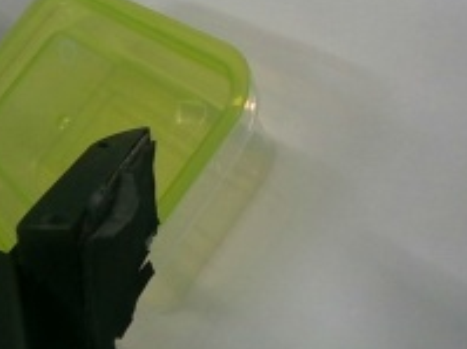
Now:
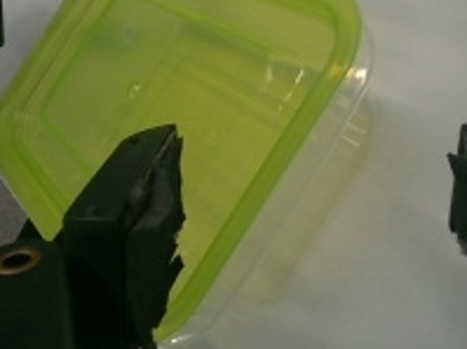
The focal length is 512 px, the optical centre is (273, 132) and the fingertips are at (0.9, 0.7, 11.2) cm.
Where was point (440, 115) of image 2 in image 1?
[316, 154]
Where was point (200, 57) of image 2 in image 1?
[124, 95]
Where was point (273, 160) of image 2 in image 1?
[174, 187]
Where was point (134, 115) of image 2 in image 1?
[65, 142]
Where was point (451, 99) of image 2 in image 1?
[323, 140]
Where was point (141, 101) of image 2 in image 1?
[71, 131]
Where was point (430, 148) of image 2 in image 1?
[312, 184]
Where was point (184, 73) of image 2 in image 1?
[110, 108]
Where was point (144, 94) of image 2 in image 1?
[73, 125]
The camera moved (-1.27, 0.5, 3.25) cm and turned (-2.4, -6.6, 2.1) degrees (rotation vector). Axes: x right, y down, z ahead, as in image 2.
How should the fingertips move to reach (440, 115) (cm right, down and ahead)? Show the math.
Match in image 1: (316, 154)
Lens distortion: small
Without the rotation = (316, 154) rotated by (2.4, 6.6, -2.1) degrees = (377, 130)
Shift in x = 377 - 440 = -63 px
Pixels from centre = 377 - 273 = 104 px
Depth = (focal length * move right - pixels from centre * move ahead) / shift = (512 * (-1.27) - 104 * 3.25) / (-63) = (-650.24 - 338) / (-63) = -988.24 / (-63) = 15.7 cm
Right of the camera = (x - centre x) * depth / focal length = (440 - 273) * 15.7 / 512 = 5.1 cm
Down from the camera = (y - centre y) * depth / focal length = (115 - 132) * 15.7 / 512 = -0.5 cm
From the fingertips = (right, down, depth) - fingertips = (5.1, -0.5, 15.7) - (0.9, 0.7, 11.2) = (4.2, -1.2, 4.5) cm
Between the fingers? no
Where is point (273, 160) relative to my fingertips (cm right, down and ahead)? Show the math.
Match in image 1: (174, 187)
Lens distortion: small
Without the rotation = (174, 187) rotated by (2.4, 6.6, -2.1) degrees = (236, 167)
Shift in x = 236 - 273 = -37 px
Pixels from centre = 236 - 273 = -37 px
Depth = (focal length * move right - pixels from centre * move ahead) / shift = (512 * (-1.27) - (-37) * 3.25) / (-37) = (-650.24 - (-120.25)) / (-37) = -529.99 / (-37) = 14.3 cm
Right of the camera = (x - centre x) * depth / focal length = (273 - 273) * 14.3 / 512 = 0.0 cm
Down from the camera = (y - centre y) * depth / focal length = (160 - 132) * 14.3 / 512 = 0.8 cm
From the fingertips = (right, down, depth) - fingertips = (0.0, 0.8, 14.3) - (0.9, 0.7, 11.2) = (-0.9, 0.1, 3.1) cm
Between the fingers? no
